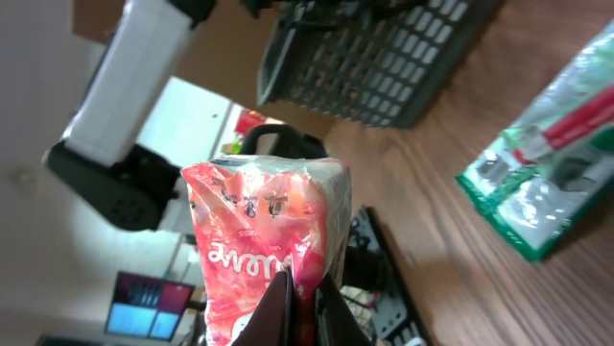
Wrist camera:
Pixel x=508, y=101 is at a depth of 408 mm.
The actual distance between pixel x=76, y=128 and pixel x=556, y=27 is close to 561 mm.
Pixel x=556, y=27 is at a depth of 380 mm.
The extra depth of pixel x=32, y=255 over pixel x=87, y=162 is 2739 mm.
